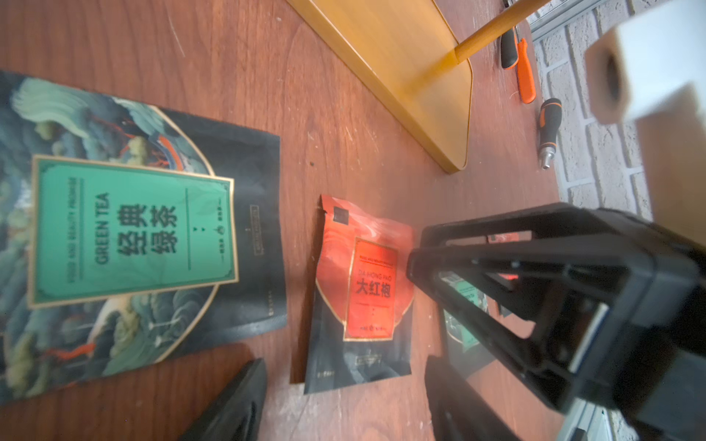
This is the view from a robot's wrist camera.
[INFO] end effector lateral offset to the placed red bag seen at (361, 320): Right 8 millimetres
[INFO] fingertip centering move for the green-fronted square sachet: Left 66 millimetres, up 52 millimetres
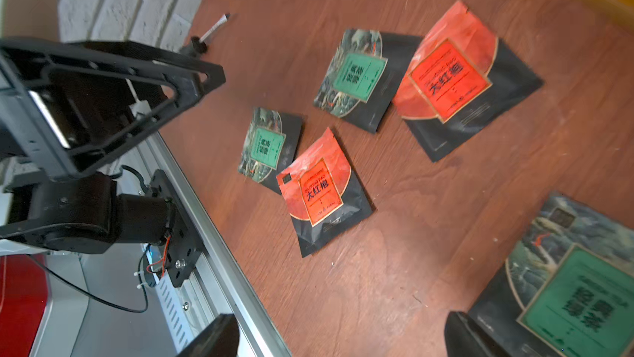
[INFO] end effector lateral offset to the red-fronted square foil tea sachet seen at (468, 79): Right 88 millimetres
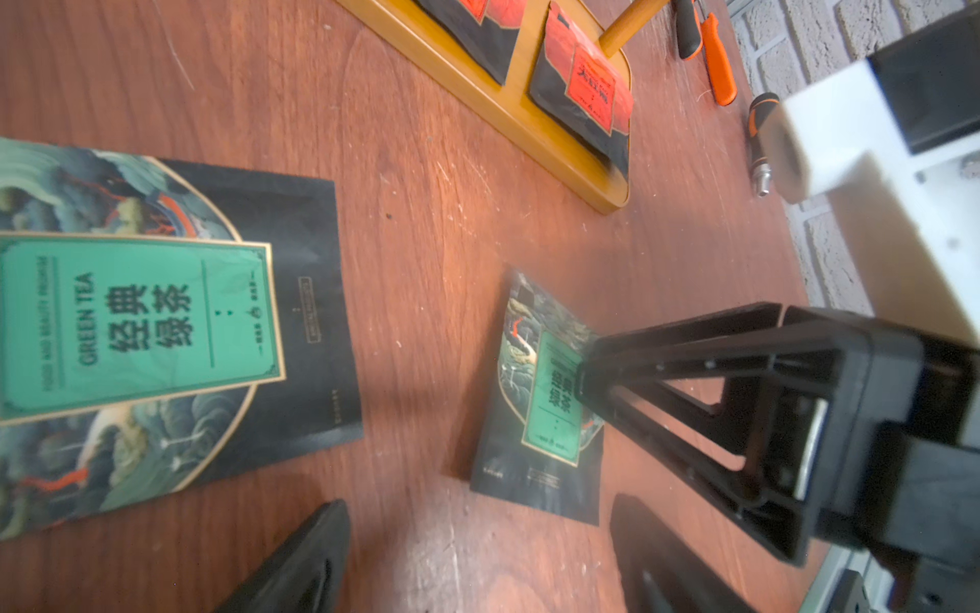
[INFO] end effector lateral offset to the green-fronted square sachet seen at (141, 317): Left 82 millimetres
